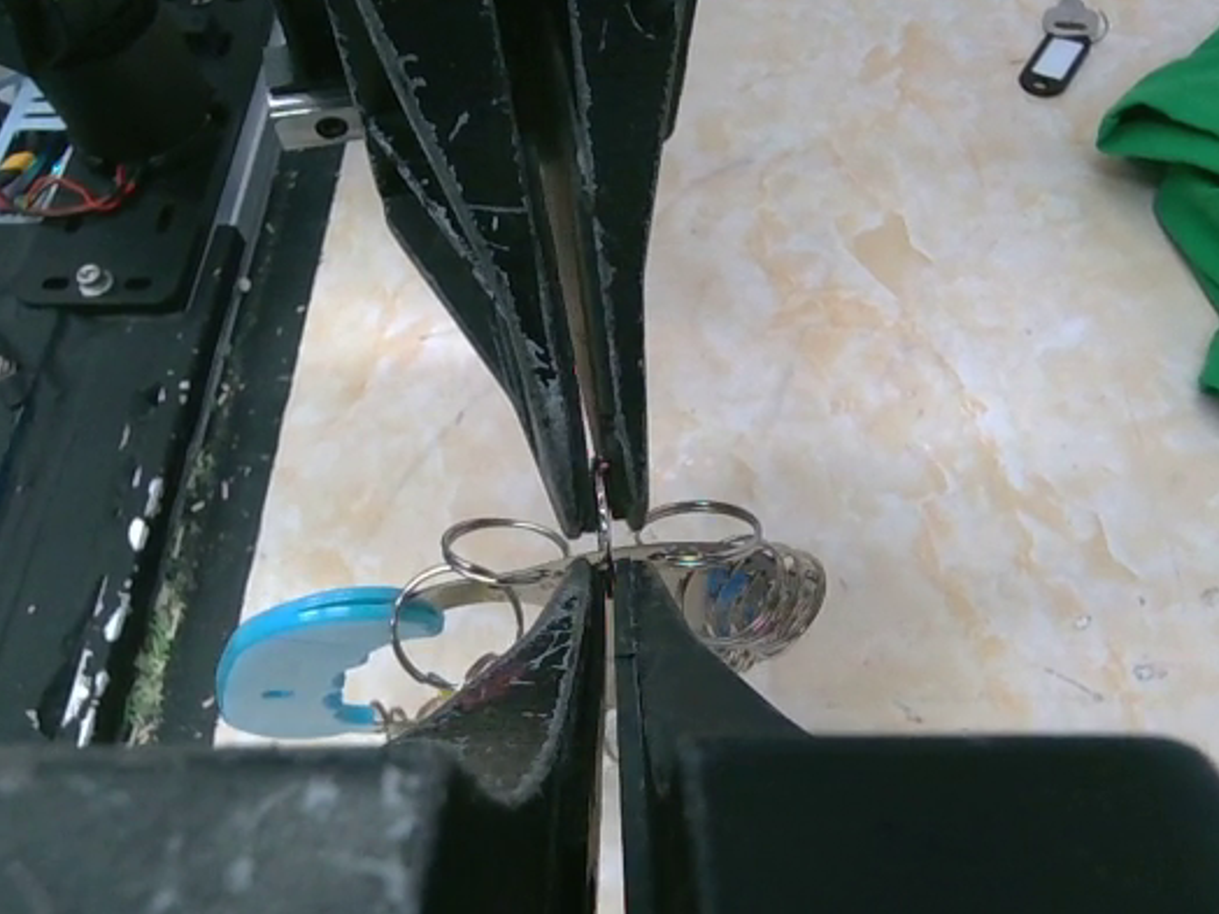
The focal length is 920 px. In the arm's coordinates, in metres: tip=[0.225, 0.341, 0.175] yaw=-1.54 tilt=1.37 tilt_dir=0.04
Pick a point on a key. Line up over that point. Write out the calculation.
Key: pixel (1068, 19)
Where the gripper would land: (630, 758)
Error right in the picture ~ 0.210 m
Error up in the picture ~ 0.343 m
Picture right, in the arm's axes = (cos(yaw), sin(yaw)) = (cos(-1.54), sin(-1.54)) = (0.031, -1.000)
Picture up, in the arm's axes = (-sin(yaw), cos(yaw)) = (1.000, 0.031)
Move = error right * picture right + error up * picture up = 0.210 * (0.031, -1.000) + 0.343 * (1.000, 0.031) = (0.350, -0.199) m
Goal = tip + move = (0.225, 0.341) + (0.350, -0.199) = (0.575, 0.142) m
Distance to move = sqrt(0.350**2 + (-0.199)**2) = 0.403 m
Lined up before moving (within 0.02 m)? 0.403 >= 0.02, so no
